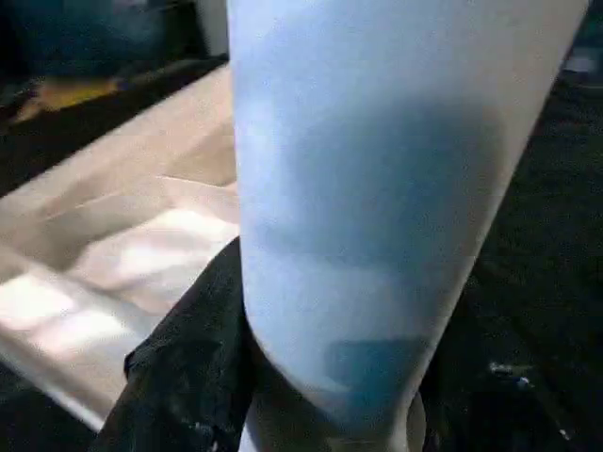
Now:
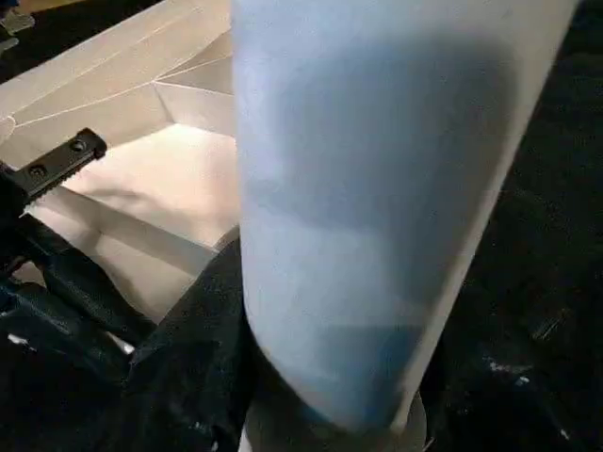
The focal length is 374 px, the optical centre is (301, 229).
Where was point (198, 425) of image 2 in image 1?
on the gripper
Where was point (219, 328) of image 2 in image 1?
on the gripper
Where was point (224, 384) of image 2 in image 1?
on the gripper
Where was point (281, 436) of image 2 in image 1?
on the gripper
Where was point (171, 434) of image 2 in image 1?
on the gripper
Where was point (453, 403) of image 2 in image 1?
on the gripper
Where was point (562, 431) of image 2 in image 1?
on the gripper
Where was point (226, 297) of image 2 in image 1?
on the gripper
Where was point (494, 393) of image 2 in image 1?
on the gripper
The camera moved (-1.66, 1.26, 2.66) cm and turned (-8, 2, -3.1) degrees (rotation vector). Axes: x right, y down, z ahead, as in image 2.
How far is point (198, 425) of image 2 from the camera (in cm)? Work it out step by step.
Match in image 1: it moves with the camera, so can't triangulate
Depth by eye ≈ 5.6 cm
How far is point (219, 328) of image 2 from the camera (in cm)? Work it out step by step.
Match in image 1: it moves with the camera, so can't triangulate
Depth by eye ≈ 6.6 cm
